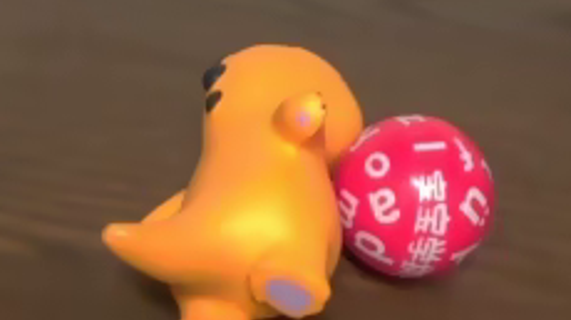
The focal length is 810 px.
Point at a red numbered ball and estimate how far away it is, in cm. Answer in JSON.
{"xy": [415, 182], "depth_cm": 29.1}
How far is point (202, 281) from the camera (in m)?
0.26
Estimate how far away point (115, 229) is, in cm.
24.7
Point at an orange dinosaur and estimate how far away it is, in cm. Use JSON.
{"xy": [237, 241], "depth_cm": 25.3}
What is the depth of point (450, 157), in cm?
29.7
